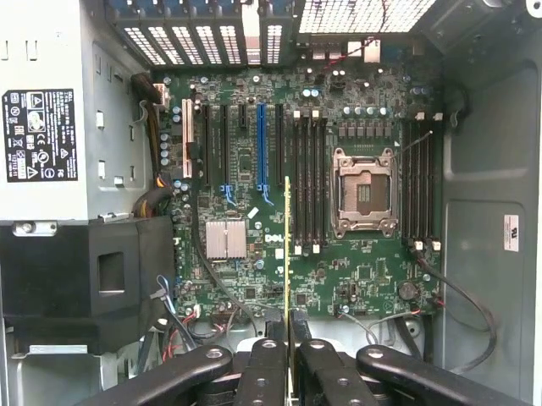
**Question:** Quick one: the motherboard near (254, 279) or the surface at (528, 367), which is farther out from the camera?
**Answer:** the motherboard near (254, 279)

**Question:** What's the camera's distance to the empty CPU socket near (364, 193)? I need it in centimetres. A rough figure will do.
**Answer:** 38 centimetres

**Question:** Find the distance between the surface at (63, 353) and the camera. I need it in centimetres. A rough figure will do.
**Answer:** 25 centimetres

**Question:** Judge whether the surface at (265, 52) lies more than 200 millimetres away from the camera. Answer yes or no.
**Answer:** yes

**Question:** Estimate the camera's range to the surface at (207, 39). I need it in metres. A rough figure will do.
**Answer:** 0.30 metres

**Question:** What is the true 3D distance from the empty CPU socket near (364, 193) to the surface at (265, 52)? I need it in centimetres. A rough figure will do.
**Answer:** 19 centimetres

